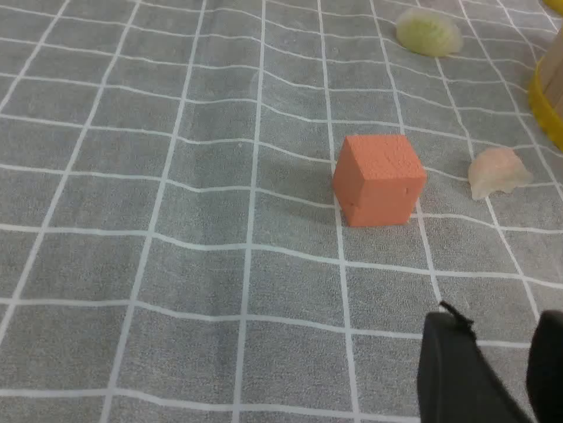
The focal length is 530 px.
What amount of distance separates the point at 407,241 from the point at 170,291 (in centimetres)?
12.7

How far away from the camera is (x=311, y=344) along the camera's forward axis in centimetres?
22.9

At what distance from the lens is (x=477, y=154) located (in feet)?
1.135

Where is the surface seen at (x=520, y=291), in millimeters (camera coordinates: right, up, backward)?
(123, -41, -271)

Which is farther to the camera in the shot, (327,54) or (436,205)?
(327,54)

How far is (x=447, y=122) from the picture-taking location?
36.7 cm

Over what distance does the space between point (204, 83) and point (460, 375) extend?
29.6 cm

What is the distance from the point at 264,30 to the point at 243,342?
0.893ft

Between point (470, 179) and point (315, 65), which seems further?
point (315, 65)

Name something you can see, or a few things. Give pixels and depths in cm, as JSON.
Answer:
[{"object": "pinkish dumpling", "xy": [497, 173], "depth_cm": 32.2}]

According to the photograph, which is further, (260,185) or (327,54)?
(327,54)

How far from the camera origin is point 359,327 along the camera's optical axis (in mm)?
240

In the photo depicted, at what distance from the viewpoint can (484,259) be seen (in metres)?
0.283

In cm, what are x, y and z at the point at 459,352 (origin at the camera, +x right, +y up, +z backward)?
(3.3, -2.6, -9.7)

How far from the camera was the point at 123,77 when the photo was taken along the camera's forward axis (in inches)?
13.49

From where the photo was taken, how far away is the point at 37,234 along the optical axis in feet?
0.809

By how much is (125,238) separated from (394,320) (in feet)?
0.434

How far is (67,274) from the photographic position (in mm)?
234
